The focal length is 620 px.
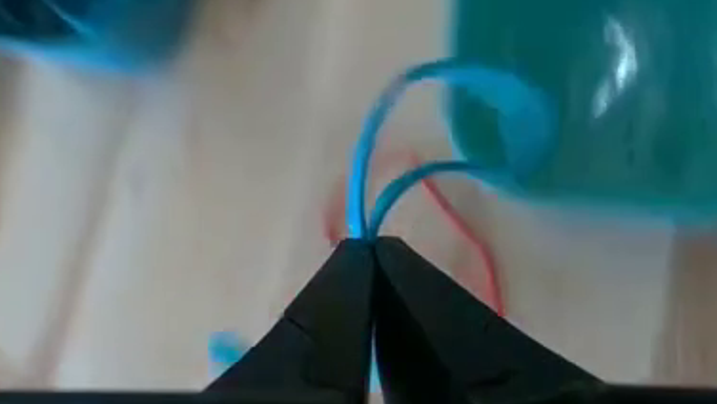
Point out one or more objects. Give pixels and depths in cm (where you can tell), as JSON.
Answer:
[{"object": "teal-green basket", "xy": [641, 23], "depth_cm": 22.2}, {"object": "thin blue-teal rubber band", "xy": [439, 141]}]

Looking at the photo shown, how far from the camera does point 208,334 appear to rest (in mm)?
249

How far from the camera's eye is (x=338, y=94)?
248 mm

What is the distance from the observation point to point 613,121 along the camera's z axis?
0.723 feet

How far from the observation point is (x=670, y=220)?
21.7cm

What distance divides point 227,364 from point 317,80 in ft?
0.39

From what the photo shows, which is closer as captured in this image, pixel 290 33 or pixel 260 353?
pixel 260 353

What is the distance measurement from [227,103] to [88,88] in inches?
2.82

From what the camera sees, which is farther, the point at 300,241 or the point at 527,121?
the point at 300,241

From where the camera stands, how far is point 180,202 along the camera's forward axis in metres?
0.26

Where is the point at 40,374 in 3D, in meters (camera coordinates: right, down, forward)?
(-0.138, 0.075, 0.265)

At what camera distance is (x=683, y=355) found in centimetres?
21.2

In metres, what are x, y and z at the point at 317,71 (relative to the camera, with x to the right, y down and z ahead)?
(-0.017, -0.054, 0.251)

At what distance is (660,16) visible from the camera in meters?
0.22

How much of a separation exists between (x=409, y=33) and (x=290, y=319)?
0.625 ft

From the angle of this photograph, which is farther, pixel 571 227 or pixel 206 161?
pixel 206 161

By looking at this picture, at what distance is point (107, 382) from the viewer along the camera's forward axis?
0.26 m

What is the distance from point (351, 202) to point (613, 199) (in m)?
0.09
